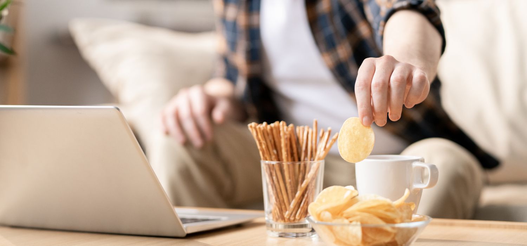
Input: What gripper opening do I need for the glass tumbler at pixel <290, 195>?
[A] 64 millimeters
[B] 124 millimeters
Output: A
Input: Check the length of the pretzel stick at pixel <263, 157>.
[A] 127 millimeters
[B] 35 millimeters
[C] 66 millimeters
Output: A
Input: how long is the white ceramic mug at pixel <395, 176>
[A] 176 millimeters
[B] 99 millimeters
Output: B
